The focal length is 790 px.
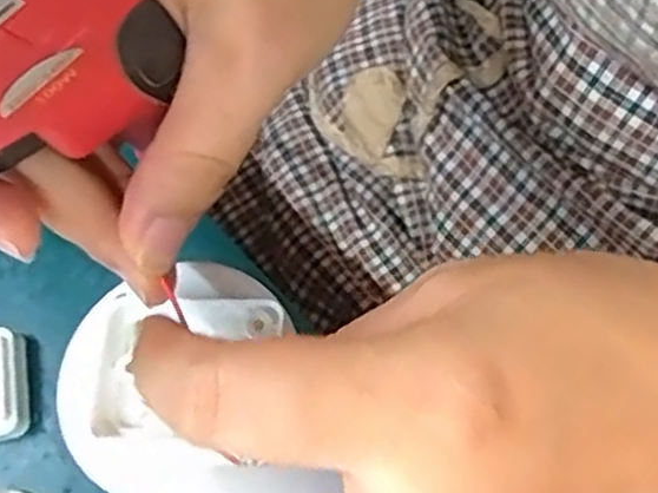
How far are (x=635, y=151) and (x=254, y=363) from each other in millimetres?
203

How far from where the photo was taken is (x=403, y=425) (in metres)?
0.136

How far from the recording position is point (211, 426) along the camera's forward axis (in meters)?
0.142

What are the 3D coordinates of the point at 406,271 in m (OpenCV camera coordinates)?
(0.041, 0.013, 0.410)

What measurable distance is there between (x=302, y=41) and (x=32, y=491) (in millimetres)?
186

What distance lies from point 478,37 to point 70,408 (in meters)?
0.237

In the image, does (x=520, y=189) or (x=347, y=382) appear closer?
(x=347, y=382)

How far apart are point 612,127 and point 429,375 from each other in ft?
0.614

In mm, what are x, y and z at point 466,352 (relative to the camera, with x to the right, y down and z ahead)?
(25, 19, 142)

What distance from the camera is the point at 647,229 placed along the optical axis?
0.290 meters

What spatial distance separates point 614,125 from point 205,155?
0.567 feet

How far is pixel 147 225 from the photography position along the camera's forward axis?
0.618 feet

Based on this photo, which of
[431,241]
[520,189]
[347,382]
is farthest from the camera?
[431,241]

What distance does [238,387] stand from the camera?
0.464ft

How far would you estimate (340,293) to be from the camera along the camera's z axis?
0.415m

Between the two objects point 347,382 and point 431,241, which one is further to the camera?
point 431,241

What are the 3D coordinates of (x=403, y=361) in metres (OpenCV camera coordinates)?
(0.014, 0.020, 0.141)

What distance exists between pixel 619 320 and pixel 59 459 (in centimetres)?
21.1

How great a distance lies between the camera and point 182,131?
0.605 feet

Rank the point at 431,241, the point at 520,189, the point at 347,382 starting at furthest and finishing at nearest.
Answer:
the point at 431,241 > the point at 520,189 > the point at 347,382

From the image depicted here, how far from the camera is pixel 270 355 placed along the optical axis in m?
0.145

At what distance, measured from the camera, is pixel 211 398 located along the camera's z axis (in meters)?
0.143
